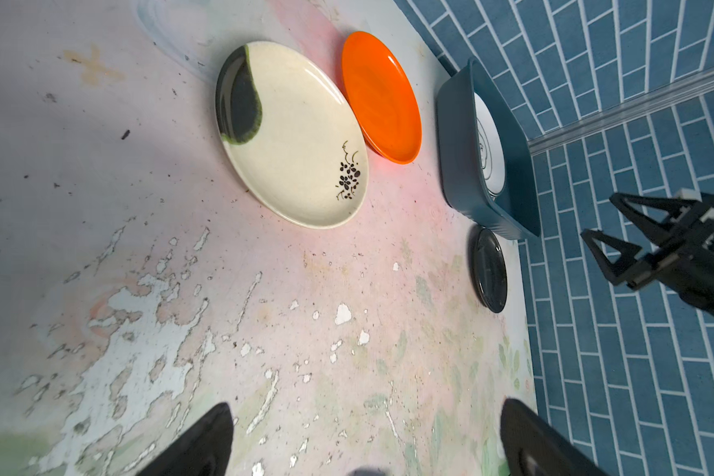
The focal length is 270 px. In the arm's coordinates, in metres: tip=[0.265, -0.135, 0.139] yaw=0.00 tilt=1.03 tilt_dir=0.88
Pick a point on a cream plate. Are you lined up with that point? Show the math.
Cream plate: at (289, 135)
Going straight down, the gripper lands at: (217, 375)
Gap right in the picture ≈ 0.037 m
Gap up in the picture ≈ 0.187 m
Picture right, in the arm's axes = (cos(yaw), sin(yaw)) = (cos(0.00), sin(0.00)) = (1.000, 0.000)
Picture up, in the arm's axes = (-sin(yaw), cos(yaw)) = (0.000, 1.000)
Move = gap right × picture right + gap up × picture up = 0.037 × (1.000, 0.000) + 0.187 × (0.000, 1.000) = (0.037, 0.187) m
Goal = tip + move = (0.265, -0.135) + (0.037, 0.187) = (0.302, 0.052) m
Length of the move = √(0.037² + 0.187²) = 0.191 m
Lined up (within 0.02 m)? 0.191 ≥ 0.02, so no
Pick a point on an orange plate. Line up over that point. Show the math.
Orange plate: at (380, 96)
Going straight down, the gripper lands at: (217, 375)
Gap right in the picture ≈ 0.158 m
Gap up in the picture ≈ 0.303 m
Picture right, in the arm's axes = (cos(yaw), sin(yaw)) = (cos(0.00), sin(0.00)) = (1.000, 0.000)
Picture up, in the arm's axes = (-sin(yaw), cos(yaw)) = (0.000, 1.000)
Move = gap right × picture right + gap up × picture up = 0.158 × (1.000, 0.000) + 0.303 × (0.000, 1.000) = (0.158, 0.303) m
Goal = tip + move = (0.265, -0.135) + (0.158, 0.303) = (0.423, 0.168) m
Length of the move = √(0.158² + 0.303²) = 0.342 m
Lined up already (within 0.02 m)? 0.342 ≥ 0.02, so no
